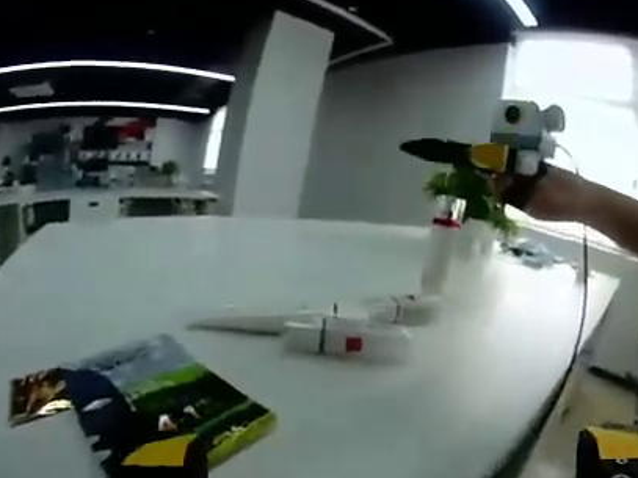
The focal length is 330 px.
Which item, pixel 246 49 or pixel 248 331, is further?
pixel 246 49

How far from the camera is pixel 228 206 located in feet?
10.071

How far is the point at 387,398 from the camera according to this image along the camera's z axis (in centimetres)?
23.7

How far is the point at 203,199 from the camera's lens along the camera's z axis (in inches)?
110.90

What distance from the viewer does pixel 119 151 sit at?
191.34 inches

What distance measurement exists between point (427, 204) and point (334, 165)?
139.1cm

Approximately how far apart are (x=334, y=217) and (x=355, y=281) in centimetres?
330.2

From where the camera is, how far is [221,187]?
125.62 inches

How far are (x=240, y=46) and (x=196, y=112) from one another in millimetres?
2348

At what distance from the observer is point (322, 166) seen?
4.070 metres

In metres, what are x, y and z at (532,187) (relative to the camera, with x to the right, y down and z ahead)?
(0.252, -0.071, 0.339)

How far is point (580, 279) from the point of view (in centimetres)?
94.2

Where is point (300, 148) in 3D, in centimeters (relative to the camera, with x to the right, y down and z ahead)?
(-20.9, -90.3, 323.5)

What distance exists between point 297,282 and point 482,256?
2.752 feet

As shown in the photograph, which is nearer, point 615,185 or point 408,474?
point 408,474

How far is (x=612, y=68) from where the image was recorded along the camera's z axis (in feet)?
5.065

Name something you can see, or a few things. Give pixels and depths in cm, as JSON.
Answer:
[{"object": "red-labelled bottle", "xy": [340, 342], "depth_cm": 29.6}, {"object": "white table", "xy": [387, 425], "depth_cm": 20.4}, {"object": "green booklet", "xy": [152, 401], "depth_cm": 19.5}, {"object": "potted plant", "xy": [466, 190], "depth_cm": 105.8}, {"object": "tube", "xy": [243, 325], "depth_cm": 33.4}]

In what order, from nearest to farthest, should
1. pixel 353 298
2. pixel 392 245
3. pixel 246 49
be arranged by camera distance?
pixel 353 298, pixel 392 245, pixel 246 49
